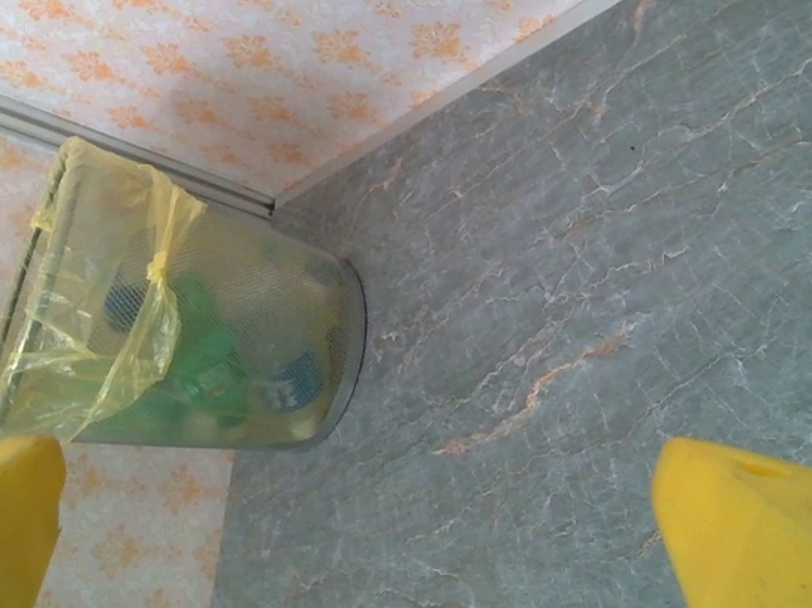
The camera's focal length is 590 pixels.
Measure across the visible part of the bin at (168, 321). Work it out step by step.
True size ≈ 36.0 cm
Opposite edges: (14, 286), (350, 393)
Size in pixels = √((350 - 14)² + (393 - 286)²) = 353 px
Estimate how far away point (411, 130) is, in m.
0.59
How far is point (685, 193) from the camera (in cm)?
33.7
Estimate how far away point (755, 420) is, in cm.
27.5
